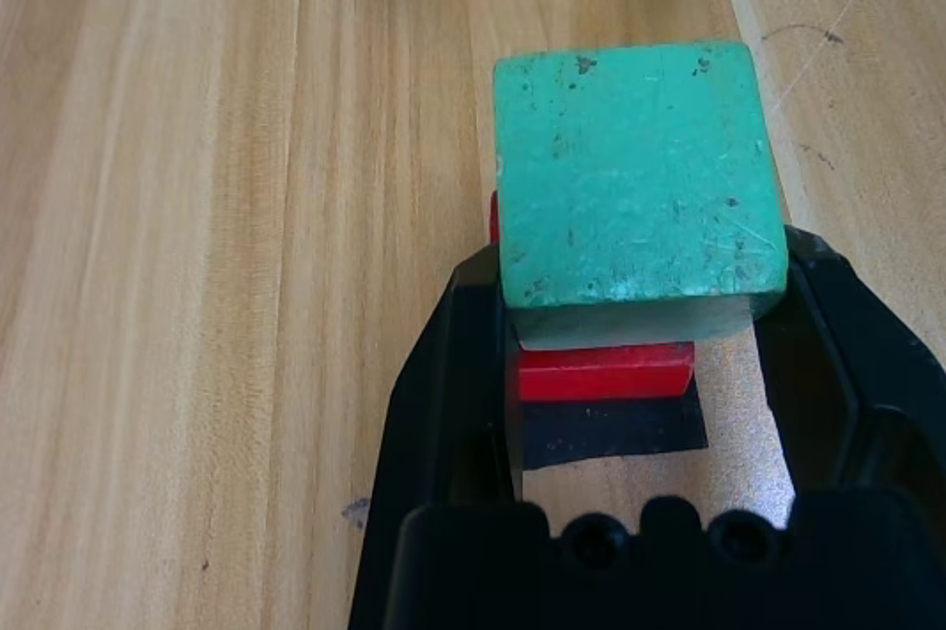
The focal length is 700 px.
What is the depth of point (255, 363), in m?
0.183
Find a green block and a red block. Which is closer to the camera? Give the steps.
Green block: pixel (636, 188), depth ≈ 9.7 cm
Red block: pixel (599, 368), depth ≈ 13.5 cm
Comparison: 9.7 < 13.5
Closer to the camera: green block
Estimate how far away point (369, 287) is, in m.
0.188
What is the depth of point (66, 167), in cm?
21.5
